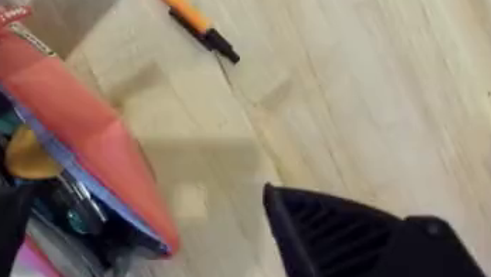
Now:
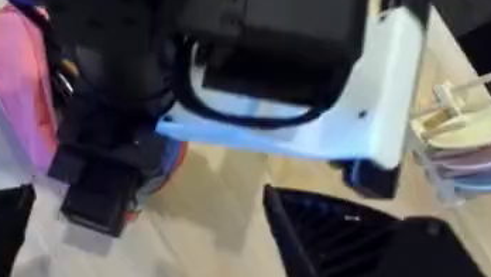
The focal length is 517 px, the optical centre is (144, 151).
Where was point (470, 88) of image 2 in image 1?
out of view
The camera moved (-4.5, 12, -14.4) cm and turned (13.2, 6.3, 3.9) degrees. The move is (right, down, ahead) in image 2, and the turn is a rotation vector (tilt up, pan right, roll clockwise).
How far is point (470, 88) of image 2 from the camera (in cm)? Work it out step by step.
Same point in image 1: out of view, so can't triangulate
Depth ~ 60.4 cm
